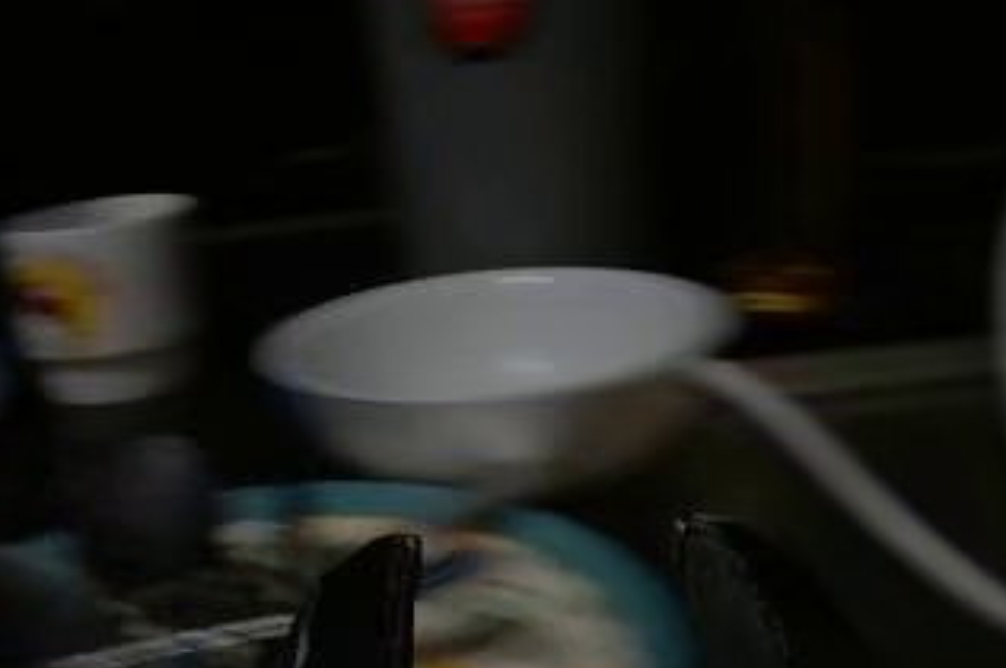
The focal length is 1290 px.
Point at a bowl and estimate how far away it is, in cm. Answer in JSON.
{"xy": [533, 405], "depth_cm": 39.1}
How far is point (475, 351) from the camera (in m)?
0.51
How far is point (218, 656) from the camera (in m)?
0.30
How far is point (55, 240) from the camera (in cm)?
55.2
